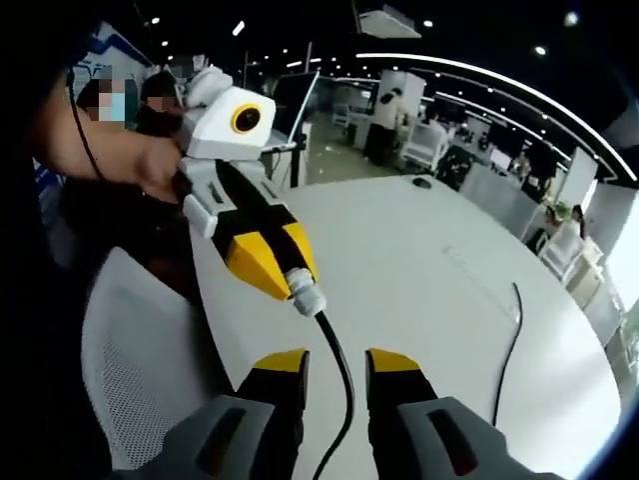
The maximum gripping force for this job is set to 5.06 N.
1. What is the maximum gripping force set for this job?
The maximum gripping force is set to 5.06 N.
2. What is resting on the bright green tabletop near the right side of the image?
The tabletop is white; a black cable rests there.
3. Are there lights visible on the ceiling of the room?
Yes, lights are visible on the ceiling.
4. Give the depth of the gland at (305, 292) relative to the camera. Tell me briefly.
Somewhere near 12 centimeters.
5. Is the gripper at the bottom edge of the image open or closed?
It is open.
6. Can you tell how far pixel (446, 272) is from the camera? Tell me briefly.
The camera is 47 centimeters from pixel (446, 272).
7. How distant is the gland at (305, 292) from pixel (197, 108)? Tell me briefly.
approx 17 centimeters
8. What distance is pixel (460, 246) from the camera at? Tell me briefly.
About 57 centimeters from the camera.
